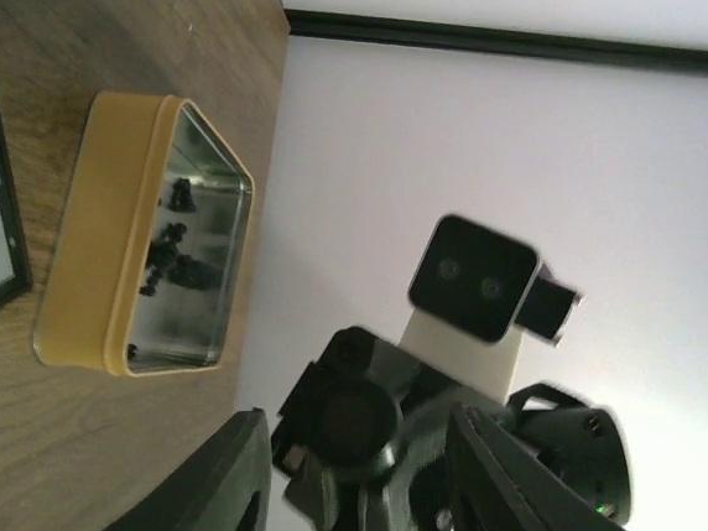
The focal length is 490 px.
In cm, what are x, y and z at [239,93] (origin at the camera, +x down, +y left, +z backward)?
(-20.0, 13.3, -55.9)

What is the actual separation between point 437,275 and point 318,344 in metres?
0.58

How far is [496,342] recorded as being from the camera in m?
0.18

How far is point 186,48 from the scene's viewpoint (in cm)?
41.9

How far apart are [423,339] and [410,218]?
1.883ft

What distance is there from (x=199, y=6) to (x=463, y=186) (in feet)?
1.50

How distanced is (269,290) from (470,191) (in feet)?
1.15

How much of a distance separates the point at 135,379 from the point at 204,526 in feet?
1.27

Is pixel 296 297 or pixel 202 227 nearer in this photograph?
pixel 202 227

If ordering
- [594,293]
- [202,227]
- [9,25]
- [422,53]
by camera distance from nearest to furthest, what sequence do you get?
[9,25] < [202,227] < [594,293] < [422,53]

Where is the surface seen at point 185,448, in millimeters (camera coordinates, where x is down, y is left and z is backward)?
(203, 187, -538)

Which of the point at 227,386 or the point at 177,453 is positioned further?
the point at 227,386

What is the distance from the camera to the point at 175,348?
0.45 meters

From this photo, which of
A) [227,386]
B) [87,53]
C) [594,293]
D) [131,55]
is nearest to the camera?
[87,53]

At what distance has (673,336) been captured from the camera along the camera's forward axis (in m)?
0.71

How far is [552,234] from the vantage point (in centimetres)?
73.4

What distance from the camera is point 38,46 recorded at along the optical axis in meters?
0.26

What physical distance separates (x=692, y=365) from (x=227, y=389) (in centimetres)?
66.7

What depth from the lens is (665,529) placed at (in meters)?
0.69

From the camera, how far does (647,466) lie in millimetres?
695

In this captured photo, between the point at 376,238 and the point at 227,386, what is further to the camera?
the point at 376,238

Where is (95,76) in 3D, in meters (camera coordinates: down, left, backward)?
(-0.121, 0.165, -0.306)

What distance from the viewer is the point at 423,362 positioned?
179mm
